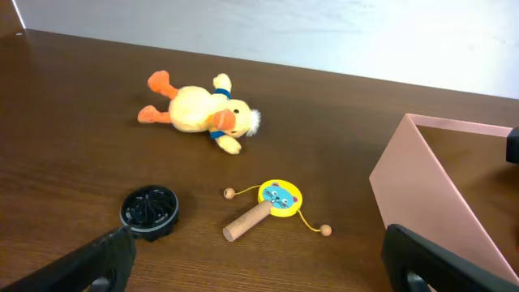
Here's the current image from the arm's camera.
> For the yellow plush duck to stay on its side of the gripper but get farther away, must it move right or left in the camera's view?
Left.
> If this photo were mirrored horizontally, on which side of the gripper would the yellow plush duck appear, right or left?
Right.
